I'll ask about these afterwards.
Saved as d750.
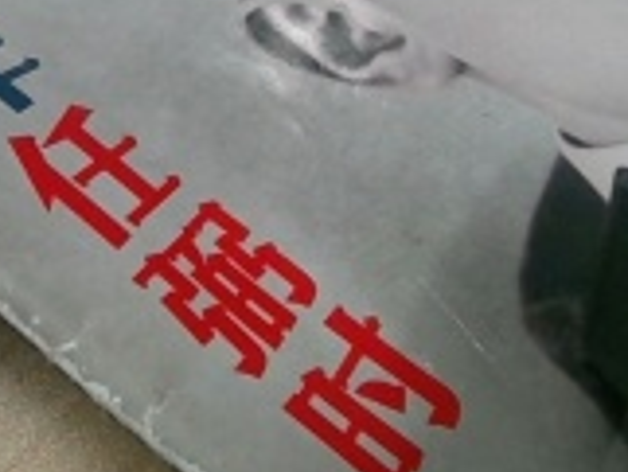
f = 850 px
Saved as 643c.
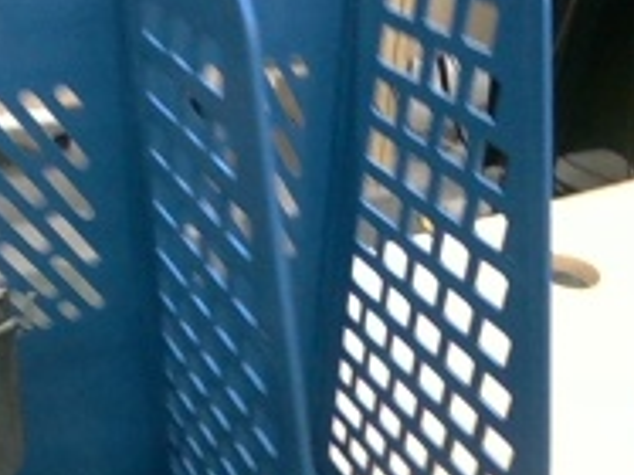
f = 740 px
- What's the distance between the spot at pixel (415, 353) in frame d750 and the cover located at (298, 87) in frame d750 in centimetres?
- roughly 3.5 cm
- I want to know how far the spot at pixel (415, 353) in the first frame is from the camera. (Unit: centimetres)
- It's roughly 9.4 cm from the lens.
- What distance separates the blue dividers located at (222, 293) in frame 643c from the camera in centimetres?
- 20.4 cm, roughly.
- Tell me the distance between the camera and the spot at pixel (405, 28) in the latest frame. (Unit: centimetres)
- 24.1 cm or so.
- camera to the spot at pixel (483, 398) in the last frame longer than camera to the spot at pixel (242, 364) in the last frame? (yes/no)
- Yes
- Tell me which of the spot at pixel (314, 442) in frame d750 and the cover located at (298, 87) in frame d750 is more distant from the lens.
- Probably the cover located at (298, 87) in frame d750.
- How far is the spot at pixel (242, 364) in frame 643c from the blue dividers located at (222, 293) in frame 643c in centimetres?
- My estimate is 2.1 cm.
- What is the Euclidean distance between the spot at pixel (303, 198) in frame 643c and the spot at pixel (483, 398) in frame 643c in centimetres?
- Around 10.2 cm, point to point.
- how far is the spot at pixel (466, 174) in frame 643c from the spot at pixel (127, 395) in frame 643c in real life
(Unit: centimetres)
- Estimated: 15.9 cm.
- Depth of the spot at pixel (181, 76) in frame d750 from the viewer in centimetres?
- Somewhere near 10.1 cm.
